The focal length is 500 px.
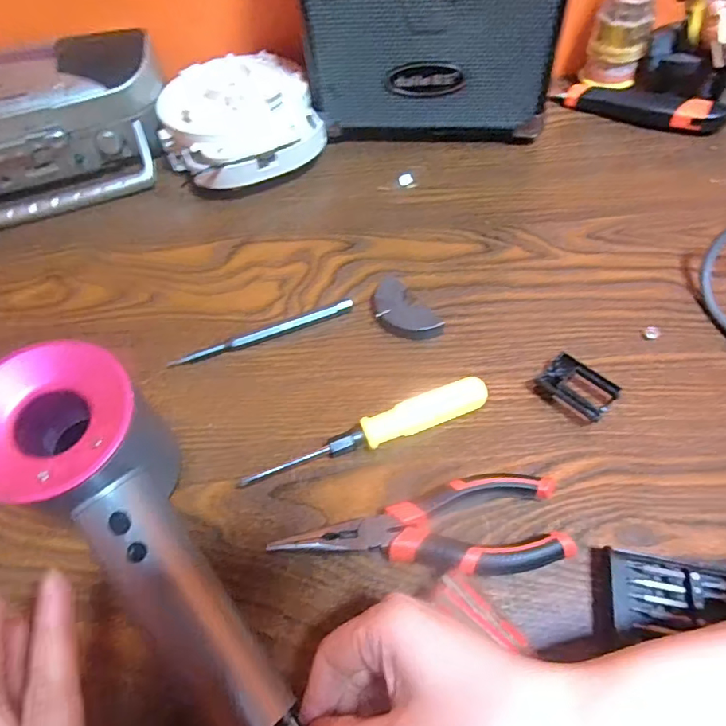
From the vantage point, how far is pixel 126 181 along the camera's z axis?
1.509ft

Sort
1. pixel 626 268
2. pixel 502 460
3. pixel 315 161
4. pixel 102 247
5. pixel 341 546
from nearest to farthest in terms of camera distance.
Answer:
pixel 341 546
pixel 502 460
pixel 626 268
pixel 102 247
pixel 315 161

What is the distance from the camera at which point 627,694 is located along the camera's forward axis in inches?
7.40

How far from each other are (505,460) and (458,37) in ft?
1.099

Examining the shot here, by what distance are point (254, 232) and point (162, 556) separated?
289 mm

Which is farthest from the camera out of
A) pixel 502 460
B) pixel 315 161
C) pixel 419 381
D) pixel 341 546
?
pixel 315 161

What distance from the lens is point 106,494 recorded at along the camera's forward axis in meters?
0.231

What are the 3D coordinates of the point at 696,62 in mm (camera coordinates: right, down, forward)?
(301, -271, 451)

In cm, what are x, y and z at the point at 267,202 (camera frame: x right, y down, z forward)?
(-8.6, -14.4, 45.0)

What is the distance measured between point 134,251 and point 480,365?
0.301 meters

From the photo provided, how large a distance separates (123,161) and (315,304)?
10.56 inches

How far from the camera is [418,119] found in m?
0.459

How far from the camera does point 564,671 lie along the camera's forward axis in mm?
193

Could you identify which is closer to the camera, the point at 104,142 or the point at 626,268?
the point at 626,268

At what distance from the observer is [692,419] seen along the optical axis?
1.009 ft

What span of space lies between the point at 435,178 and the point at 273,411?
0.258 metres

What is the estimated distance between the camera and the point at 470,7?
383 millimetres

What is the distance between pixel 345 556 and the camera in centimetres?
27.7

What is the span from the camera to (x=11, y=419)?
0.739ft

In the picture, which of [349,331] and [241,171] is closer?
[349,331]

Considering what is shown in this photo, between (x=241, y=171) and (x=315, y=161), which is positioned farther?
(x=315, y=161)

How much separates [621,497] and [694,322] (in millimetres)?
148

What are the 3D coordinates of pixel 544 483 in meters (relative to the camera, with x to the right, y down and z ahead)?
(0.101, 0.067, 0.277)
